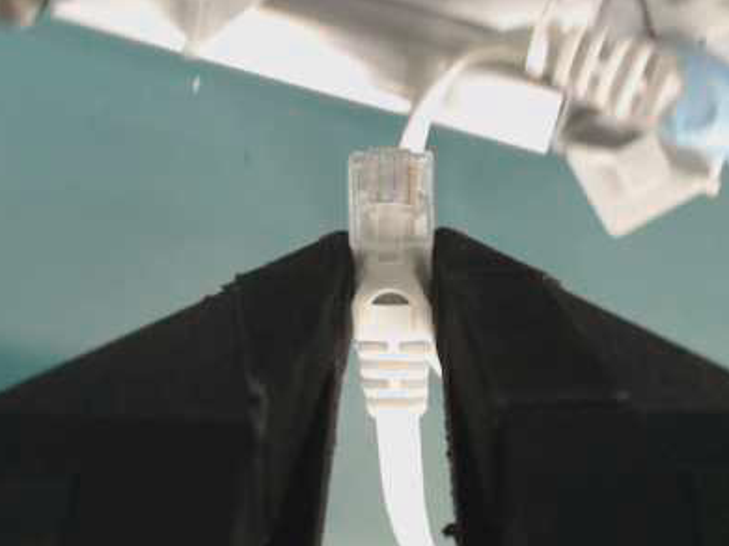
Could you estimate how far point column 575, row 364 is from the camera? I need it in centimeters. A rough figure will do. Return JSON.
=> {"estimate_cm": 10}
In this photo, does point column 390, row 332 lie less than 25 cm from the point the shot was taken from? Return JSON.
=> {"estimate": true}
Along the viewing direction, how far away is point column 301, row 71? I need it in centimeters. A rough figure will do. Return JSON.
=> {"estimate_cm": 20}
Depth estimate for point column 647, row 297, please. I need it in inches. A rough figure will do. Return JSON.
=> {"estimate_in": 10}
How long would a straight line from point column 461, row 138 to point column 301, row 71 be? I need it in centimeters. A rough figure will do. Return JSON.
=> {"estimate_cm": 4}
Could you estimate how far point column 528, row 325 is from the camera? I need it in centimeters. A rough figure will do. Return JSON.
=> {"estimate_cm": 11}
